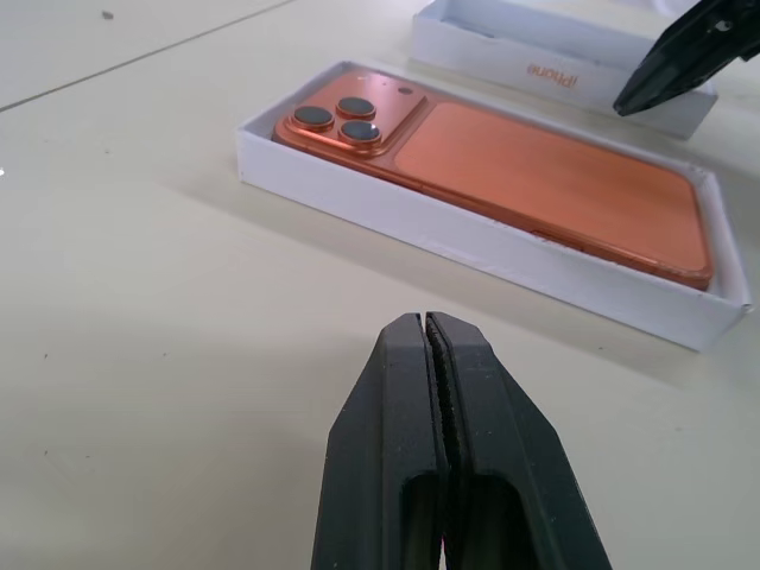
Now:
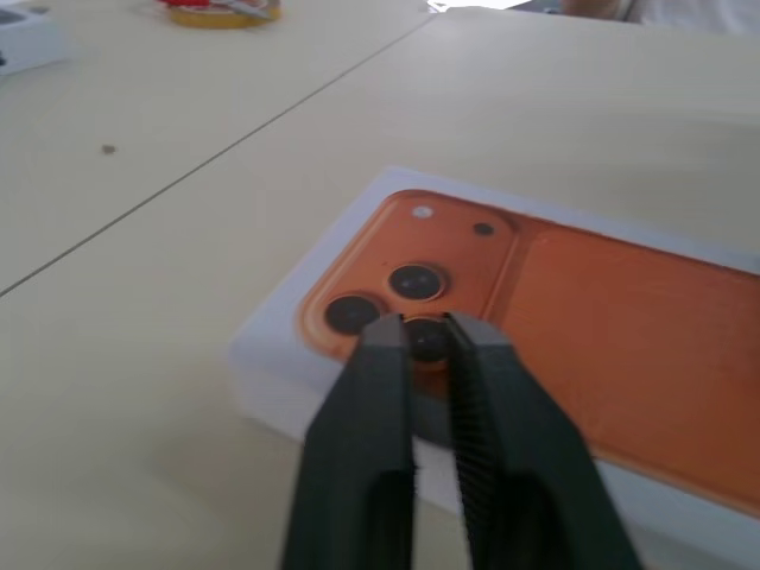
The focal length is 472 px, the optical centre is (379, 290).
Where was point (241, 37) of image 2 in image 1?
out of view
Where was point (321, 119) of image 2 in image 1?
[298, 27]
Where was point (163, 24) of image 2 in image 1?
out of view
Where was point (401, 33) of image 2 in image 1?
out of view
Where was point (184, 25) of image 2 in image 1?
out of view
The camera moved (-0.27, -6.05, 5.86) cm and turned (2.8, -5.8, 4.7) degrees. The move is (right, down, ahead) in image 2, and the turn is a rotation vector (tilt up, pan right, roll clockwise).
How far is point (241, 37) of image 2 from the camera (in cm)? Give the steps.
In image 1: out of view, so can't triangulate
Depth by eye ~ 39.0 cm
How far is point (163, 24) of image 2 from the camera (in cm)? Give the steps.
In image 1: out of view, so can't triangulate
Depth by eye ~ 42.0 cm
